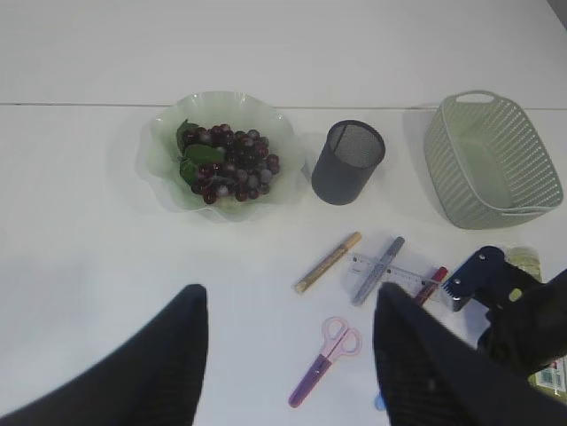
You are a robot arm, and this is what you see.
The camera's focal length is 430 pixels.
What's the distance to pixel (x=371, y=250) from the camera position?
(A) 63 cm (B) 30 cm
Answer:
(A)
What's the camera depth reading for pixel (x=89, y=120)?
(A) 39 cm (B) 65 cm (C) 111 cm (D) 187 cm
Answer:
(B)
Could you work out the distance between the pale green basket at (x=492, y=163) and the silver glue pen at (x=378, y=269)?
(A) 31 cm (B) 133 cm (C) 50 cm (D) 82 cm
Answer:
(A)
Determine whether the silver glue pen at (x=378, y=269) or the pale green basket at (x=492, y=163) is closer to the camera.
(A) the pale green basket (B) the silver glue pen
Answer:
(B)
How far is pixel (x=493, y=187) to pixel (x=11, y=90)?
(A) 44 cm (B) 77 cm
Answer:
(B)
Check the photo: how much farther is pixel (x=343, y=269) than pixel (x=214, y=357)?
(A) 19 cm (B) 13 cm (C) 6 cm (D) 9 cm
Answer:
(D)
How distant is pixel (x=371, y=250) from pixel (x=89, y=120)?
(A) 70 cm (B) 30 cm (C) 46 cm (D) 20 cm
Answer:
(C)
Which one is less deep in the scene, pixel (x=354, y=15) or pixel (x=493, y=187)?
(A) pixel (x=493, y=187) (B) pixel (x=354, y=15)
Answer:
(A)
